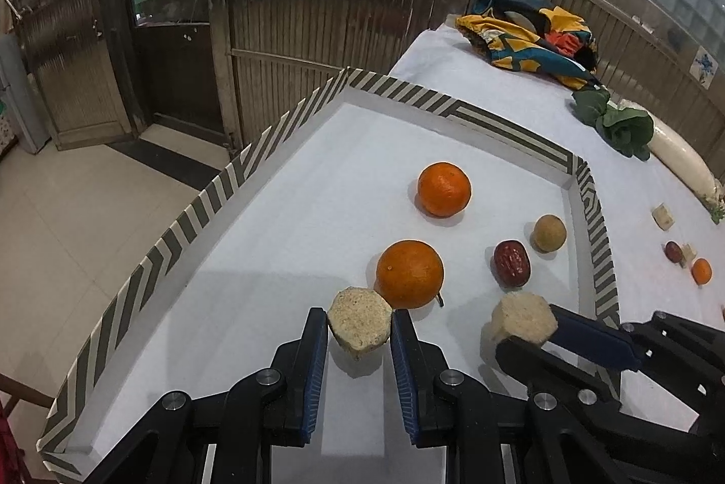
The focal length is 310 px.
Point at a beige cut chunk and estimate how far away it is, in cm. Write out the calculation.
Location: (360, 330)
Opposite edges: (335, 295), (383, 344)
Size in the image = √((383 - 335)² + (344 - 295)²) = 69 px
True size ≈ 2.7 cm
Depth = focal length · true size / size in the image = 310 · 2.7 / 69 = 12.1 cm
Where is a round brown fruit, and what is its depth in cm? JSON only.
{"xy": [549, 232], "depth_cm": 17.5}
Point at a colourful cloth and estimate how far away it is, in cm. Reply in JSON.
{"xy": [534, 35], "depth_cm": 37.3}
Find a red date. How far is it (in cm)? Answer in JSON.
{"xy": [512, 263], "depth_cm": 16.0}
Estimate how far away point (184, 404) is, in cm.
6.5
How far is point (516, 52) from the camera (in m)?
0.382
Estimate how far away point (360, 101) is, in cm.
25.9
